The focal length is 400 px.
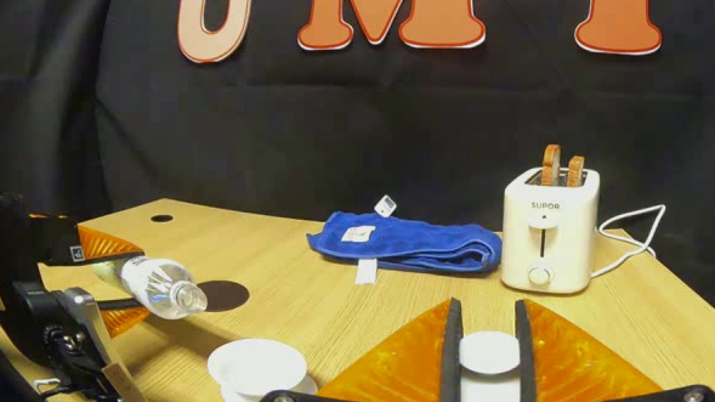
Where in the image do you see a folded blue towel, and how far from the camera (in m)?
(408, 242), 0.631 m

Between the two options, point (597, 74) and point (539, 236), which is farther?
point (597, 74)

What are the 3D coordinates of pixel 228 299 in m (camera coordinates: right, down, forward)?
(-0.188, 0.158, 0.514)

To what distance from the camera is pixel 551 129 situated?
1.885 feet

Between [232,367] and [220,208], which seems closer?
[232,367]

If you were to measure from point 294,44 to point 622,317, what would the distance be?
756 mm

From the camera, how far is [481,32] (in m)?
0.558

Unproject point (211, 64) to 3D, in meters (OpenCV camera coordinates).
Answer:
(-0.365, -0.330, 0.827)

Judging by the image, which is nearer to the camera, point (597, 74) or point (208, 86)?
point (597, 74)

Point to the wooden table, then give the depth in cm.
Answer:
(674,339), 27.5 cm

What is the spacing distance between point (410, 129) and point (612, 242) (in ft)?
1.389

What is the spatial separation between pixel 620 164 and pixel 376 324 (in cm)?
48.9

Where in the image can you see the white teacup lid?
[489,351]

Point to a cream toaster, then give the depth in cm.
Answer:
(550, 230), 42.2 cm

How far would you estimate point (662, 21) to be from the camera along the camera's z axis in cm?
40.6

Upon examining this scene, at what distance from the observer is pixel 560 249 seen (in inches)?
16.66

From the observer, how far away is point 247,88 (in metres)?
0.799

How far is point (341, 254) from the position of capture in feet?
2.106

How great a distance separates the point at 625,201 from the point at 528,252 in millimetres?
286

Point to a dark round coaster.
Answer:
(223, 296)

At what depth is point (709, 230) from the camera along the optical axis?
1.535 ft

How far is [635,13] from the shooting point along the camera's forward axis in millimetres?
425

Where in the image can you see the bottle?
(157, 284)
